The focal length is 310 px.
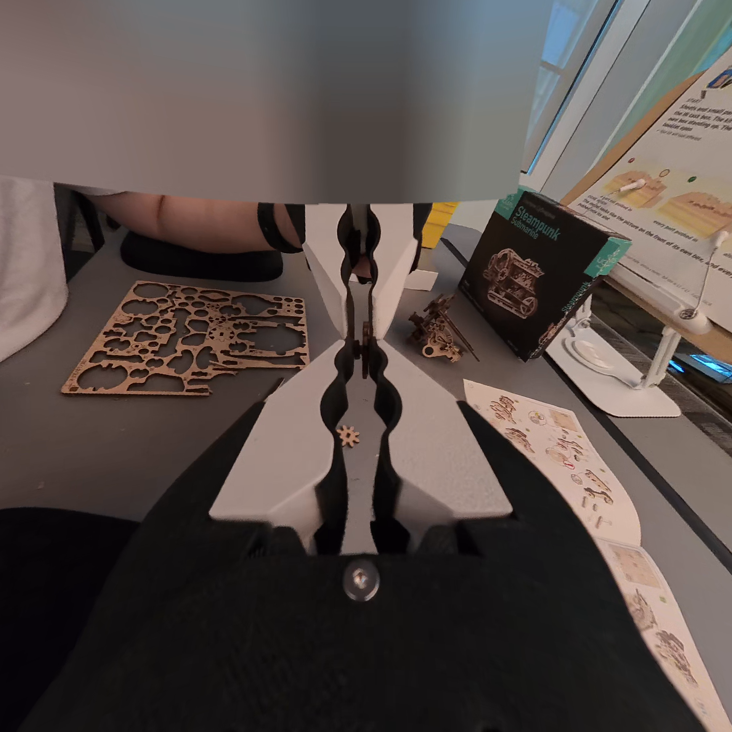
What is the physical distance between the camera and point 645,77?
7.574 feet

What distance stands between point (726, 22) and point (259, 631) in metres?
4.233

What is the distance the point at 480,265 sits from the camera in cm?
49.4

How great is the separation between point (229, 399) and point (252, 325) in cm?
10.2

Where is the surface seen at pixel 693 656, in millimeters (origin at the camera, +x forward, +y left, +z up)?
(203, -217, -192)

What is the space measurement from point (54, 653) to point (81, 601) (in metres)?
0.017

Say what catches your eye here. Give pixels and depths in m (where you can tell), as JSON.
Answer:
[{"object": "partly built wooden model", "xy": [435, 336], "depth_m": 0.359}, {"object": "small loose wooden gear", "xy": [348, 436]}, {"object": "laser-cut wooden sheet", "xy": [190, 341], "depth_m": 0.295}, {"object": "dark kit box", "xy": [530, 273], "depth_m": 0.404}]

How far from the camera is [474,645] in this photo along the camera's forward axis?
43mm

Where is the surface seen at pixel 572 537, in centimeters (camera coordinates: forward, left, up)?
(6.0, -4.0, -3.3)

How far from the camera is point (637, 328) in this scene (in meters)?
2.801

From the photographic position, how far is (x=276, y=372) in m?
0.293

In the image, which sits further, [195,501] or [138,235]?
[138,235]

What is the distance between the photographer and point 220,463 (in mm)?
75

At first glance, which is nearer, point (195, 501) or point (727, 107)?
point (195, 501)

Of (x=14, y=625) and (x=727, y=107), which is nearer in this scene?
(x=14, y=625)

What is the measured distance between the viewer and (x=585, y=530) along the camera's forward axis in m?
0.061

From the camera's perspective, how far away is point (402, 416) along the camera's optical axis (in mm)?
89

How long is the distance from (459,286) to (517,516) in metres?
0.530
